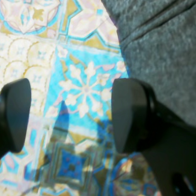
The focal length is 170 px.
The camera depth at the spot at pixel (88,2) is 8 inches.
From the look of it, the spot at pixel (75,191) is 8 inches from the camera.
The spot at pixel (99,18) has a depth from the camera of 8 inches.
From the viewpoint of this photo, the spot at pixel (79,133) is 8 inches away.
The depth of the spot at pixel (121,53) is 8 inches.
In camera coordinates, the spot at pixel (43,82) has a depth of 8 inches.
